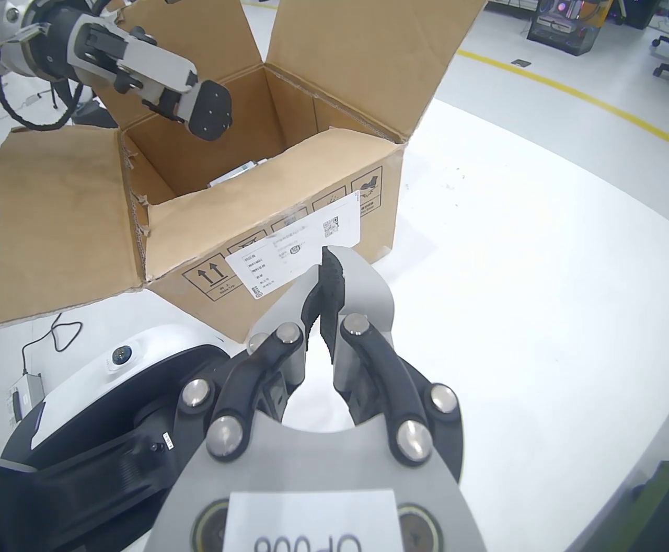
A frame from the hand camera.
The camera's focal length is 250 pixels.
The photo places the box at (307, 202) at a depth of 20.1 centimetres.
From the box at (307, 202) to the surface at (367, 324) it is 14.0 centimetres.
The camera's distance to the surface at (493, 125) comes out to 44.5 centimetres.
The 3D distance between the surface at (498, 116) and the surface at (493, 125) comes to 140.1 centimetres.
Along the viewing axis, the surface at (115, 335) lies beyond the surface at (149, 13) by 73.3 centimetres.
The camera sees the surface at (337, 102) at a depth of 26.0 centimetres.
The direct distance between the surface at (115, 335) and the surface at (149, 13) works out to 113.1 centimetres.
